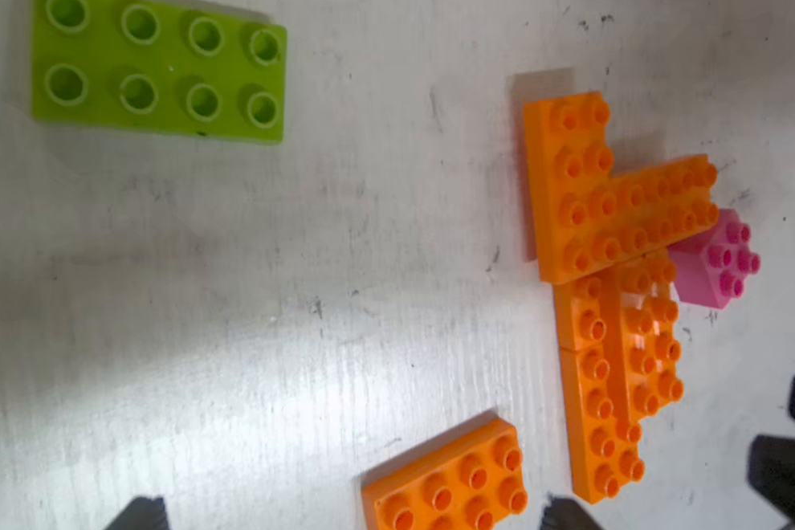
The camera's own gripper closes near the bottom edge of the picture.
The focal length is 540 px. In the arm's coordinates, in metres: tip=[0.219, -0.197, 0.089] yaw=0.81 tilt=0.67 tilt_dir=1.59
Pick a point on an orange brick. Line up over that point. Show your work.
Orange brick: pixel (441, 502)
Going straight down, the gripper lands at: (231, 397)
Gap right in the picture ≈ 0.070 m
Gap up in the picture ≈ -0.042 m
Picture right, in the arm's axes = (cos(yaw), sin(yaw)) = (cos(0.81), sin(0.81)) = (0.689, 0.724)
Picture up, in the arm's axes = (-sin(yaw), cos(yaw)) = (-0.724, 0.689)
Move = gap right × picture right + gap up × picture up = 0.070 × (0.689, 0.724) + (-0.042) × (-0.724, 0.689) = (0.079, 0.022) m
Target = tip + move = (0.219, -0.197) + (0.079, 0.022) = (0.298, -0.175) m
Distance to move = √(0.079² + 0.022²) = 0.082 m
Lined up to begin with (within 0.02 m)? 0.082 ≥ 0.02, so no
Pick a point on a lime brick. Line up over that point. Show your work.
Lime brick: pixel (136, 64)
Going straight down, the gripper lands at: (231, 397)
Gap right in the picture ≈ -0.028 m
Gap up in the picture ≈ 0.087 m
Picture right, in the arm's axes = (cos(yaw), sin(yaw)) = (cos(0.81), sin(0.81)) = (0.689, 0.724)
Picture up, in the arm's axes = (-sin(yaw), cos(yaw)) = (-0.724, 0.689)
Move = gap right × picture right + gap up × picture up = -0.028 × (0.689, 0.724) + 0.087 × (-0.724, 0.689) = (-0.082, 0.040) m
Target = tip + move = (0.219, -0.197) + (-0.082, 0.040) = (0.137, -0.157) m
Distance to move = √((-0.082)² + 0.040²) = 0.091 m
Lined up to begin with (within 0.02 m)? 0.091 ≥ 0.02, so no
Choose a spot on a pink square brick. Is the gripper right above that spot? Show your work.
Pink square brick: pixel (714, 258)
Going straight down, the gripper lands at: (231, 397)
Gap right in the picture ≈ 0.205 m
Gap up in the picture ≈ 0.032 m
Picture right, in the arm's axes = (cos(yaw), sin(yaw)) = (cos(0.81), sin(0.81)) = (0.689, 0.724)
Picture up, in the arm's axes = (-sin(yaw), cos(yaw)) = (-0.724, 0.689)
Move = gap right × picture right + gap up × picture up = 0.205 × (0.689, 0.724) + 0.032 × (-0.724, 0.689) = (0.118, 0.170) m
Target = tip + move = (0.219, -0.197) + (0.118, 0.170) = (0.337, -0.027) m
Distance to move = √(0.118² + 0.170²) = 0.207 m
Lined up (within 0.02 m)? 0.207 ≥ 0.02, so no
